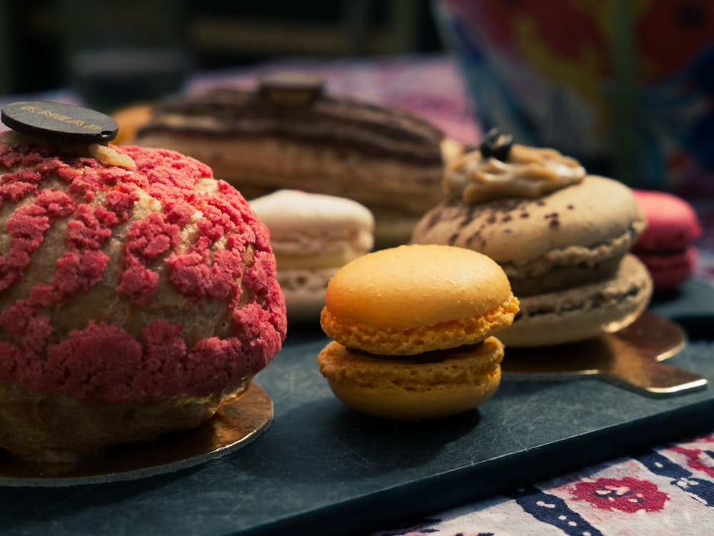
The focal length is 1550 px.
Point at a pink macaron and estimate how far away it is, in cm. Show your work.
Location: (667, 238)
Endpoints: (662, 192), (672, 289)
Apparent size = √((672 − 662)² + (289 − 192)²) = 98 px
Actual size ≈ 3.2 cm
Depth = focal length × actual size / apparent size = 1550 × 3.2 / 98 = 50.6 cm
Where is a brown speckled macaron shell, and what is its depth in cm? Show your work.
Location: (544, 233)
Endpoints: (413, 238), (642, 229)
Apparent size = √((642 − 413)² + (238 − 229)²) = 229 px
Actual size ≈ 6.5 cm
Depth = focal length × actual size / apparent size = 1550 × 6.5 / 229 = 44.0 cm
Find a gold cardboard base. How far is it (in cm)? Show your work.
Location: (612, 359)
Endpoints: (501, 363), (705, 379)
Apparent size = √((705 − 501)² + (379 − 363)²) = 205 px
Actual size ≈ 5.8 cm
Depth = focal length × actual size / apparent size = 1550 × 5.8 / 205 = 43.9 cm
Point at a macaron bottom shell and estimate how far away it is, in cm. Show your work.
Location: (413, 381)
Endpoints: (328, 382), (499, 380)
Apparent size = √((499 − 328)² + (382 − 380)²) = 171 px
Actual size ≈ 4.3 cm
Depth = focal length × actual size / apparent size = 1550 × 4.3 / 171 = 39.0 cm
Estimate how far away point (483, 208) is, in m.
0.45
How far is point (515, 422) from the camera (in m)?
0.40
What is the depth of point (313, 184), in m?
0.55
